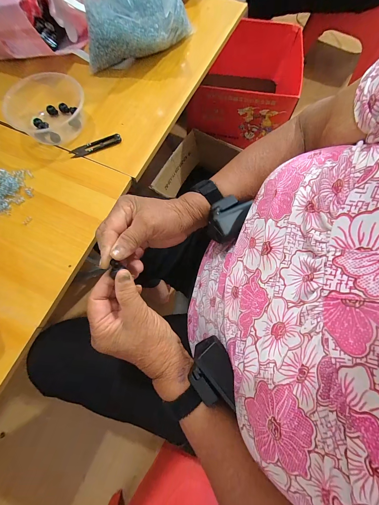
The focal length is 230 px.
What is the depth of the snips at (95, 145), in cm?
44.7
